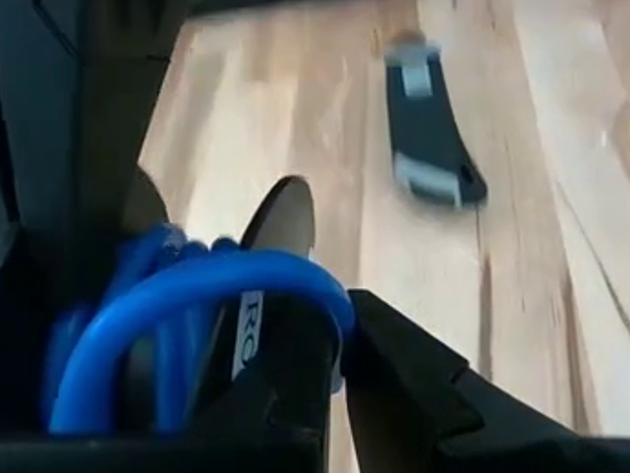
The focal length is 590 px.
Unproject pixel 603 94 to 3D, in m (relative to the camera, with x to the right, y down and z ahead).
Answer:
(0.152, -0.075, 0.321)

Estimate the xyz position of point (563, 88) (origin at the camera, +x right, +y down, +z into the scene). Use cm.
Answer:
(13.5, -8.1, 33.0)

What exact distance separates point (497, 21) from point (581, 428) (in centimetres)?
26.2

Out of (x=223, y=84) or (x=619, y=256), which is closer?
(x=619, y=256)

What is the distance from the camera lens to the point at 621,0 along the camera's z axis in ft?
1.198

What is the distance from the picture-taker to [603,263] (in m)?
0.259

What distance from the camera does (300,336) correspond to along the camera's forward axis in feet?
0.270

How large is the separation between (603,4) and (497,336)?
24.0 centimetres

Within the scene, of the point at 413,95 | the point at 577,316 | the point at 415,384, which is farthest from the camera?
the point at 413,95

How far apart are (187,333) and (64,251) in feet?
0.075

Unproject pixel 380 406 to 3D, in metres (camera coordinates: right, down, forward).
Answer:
(0.008, 0.021, 0.074)

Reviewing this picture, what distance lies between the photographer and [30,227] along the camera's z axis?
8.5 cm

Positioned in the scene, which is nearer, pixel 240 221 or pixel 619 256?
pixel 619 256

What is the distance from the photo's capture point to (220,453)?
0.035 meters

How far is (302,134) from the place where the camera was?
355 millimetres

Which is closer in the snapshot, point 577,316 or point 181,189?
point 577,316

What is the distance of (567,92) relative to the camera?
329mm

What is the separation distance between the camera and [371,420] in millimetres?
79

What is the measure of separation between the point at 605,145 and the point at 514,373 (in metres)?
0.133

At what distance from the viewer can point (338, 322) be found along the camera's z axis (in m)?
0.089

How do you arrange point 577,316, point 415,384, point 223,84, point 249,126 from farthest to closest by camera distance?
1. point 223,84
2. point 249,126
3. point 577,316
4. point 415,384

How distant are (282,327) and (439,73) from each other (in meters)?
0.293

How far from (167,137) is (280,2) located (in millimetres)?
148
